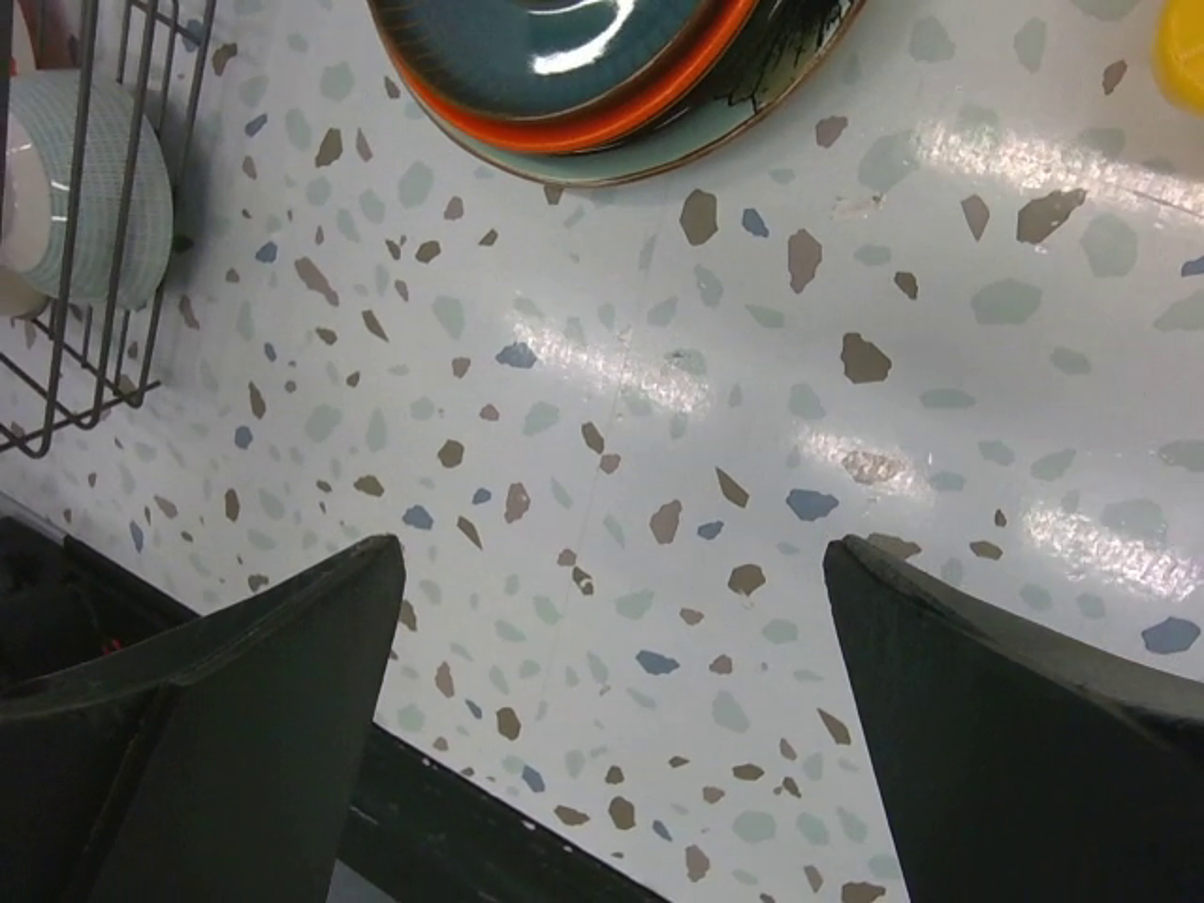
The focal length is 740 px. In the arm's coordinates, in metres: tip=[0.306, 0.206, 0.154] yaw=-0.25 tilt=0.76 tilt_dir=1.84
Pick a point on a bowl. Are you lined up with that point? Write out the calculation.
Bowl: pixel (44, 98)
Going straight down, the gripper lands at: (777, 430)
Error right in the picture ≈ -0.306 m
Error up in the picture ≈ 0.131 m
Picture right, in the arm's axes = (cos(yaw), sin(yaw)) = (cos(-0.25), sin(-0.25)) = (0.969, -0.247)
Picture up, in the arm's axes = (-sin(yaw), cos(yaw)) = (0.247, 0.969)
Move = error right × picture right + error up × picture up = -0.306 × (0.969, -0.247) + 0.131 × (0.247, 0.969) = (-0.264, 0.203) m
New position = tip + move = (0.306, 0.206) + (-0.264, 0.203) = (0.042, 0.409) m
Distance to move = √((-0.264)² + 0.203²) = 0.333 m
Lined up (within 0.02 m)? 0.333 ≥ 0.02, so no
